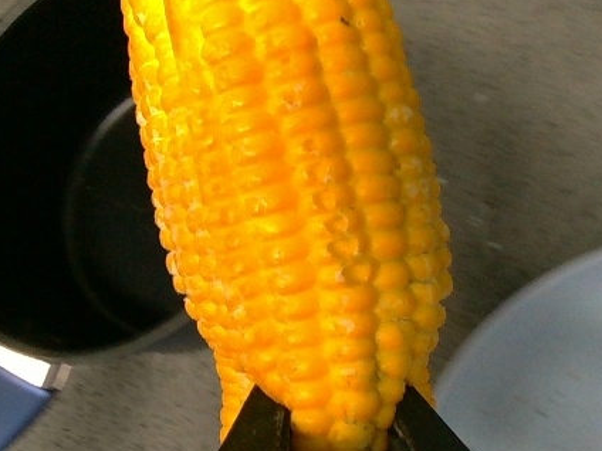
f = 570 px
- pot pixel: (26,216)
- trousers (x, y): Not in frame.
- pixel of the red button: Red button not found.
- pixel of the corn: (281,186)
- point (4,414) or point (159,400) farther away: point (159,400)
